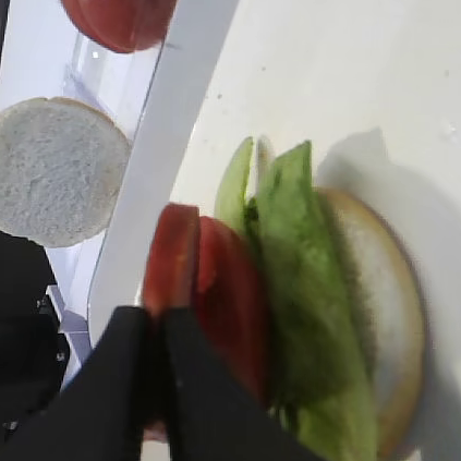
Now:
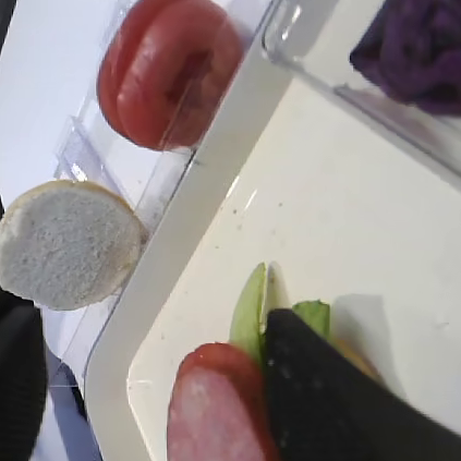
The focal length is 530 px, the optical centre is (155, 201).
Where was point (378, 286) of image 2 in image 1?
[373, 117]
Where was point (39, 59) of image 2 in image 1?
[36, 22]
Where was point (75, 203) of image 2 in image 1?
[51, 120]
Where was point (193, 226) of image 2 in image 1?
[178, 124]
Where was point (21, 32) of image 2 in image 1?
[20, 3]
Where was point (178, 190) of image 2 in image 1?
[153, 81]
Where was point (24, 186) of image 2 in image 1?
hidden
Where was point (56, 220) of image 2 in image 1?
[33, 142]
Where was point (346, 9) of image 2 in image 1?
out of view
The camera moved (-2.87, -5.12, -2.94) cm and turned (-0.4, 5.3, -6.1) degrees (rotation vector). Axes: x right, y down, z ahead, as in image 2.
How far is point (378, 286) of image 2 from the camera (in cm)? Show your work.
Same point in image 1: (373, 117)
Lens distortion: small
Corrected for the turn = (373, 117) rotated by (0.4, -5.3, 6.1) degrees = (325, 136)
Shift in y = 136 − 286 = -150 px
Pixels from centre = 136 − 201 = -65 px
Depth = (focal length × move down − pixels from centre × move ahead) / shift = (530 × (-5.12) − (-65) × (-2.94)) / (-150) = (-2713.6 − 191.1) / (-150) = -2904.7 / (-150) = 19.4 cm
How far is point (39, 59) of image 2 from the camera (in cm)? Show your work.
Same point in image 1: (36, 22)
Lens distortion: small
Corrected for the turn = (36, 22) rotated by (0.4, -5.3, 6.1) degrees = (4, -1)
Shift in y = -1 − 59 = -60 px
Pixels from centre = -1 − 201 = -202 px
Depth = (focal length × move down − pixels from centre × move ahead) / shift = (530 × (-5.12) − (-202) × (-2.94)) / (-60) = (-2713.6 − 593.88) / (-60) = -3307.48 / (-60) = 55.1 cm
